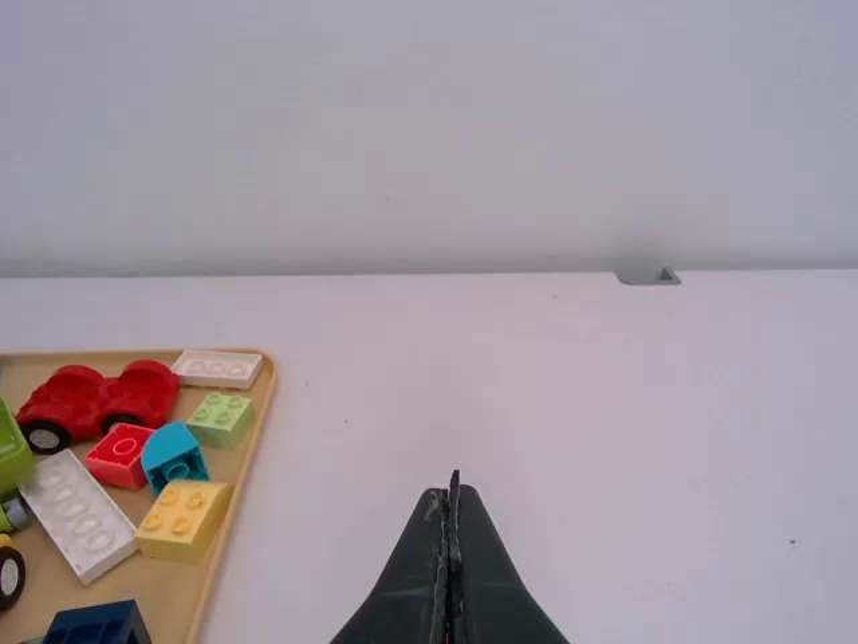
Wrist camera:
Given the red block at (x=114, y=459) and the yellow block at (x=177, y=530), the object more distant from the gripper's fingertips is the red block.
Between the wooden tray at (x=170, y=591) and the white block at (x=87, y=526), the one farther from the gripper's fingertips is the white block.
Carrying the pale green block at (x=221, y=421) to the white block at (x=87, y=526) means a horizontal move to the left in the frame.
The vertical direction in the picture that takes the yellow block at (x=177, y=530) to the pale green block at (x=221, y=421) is up.
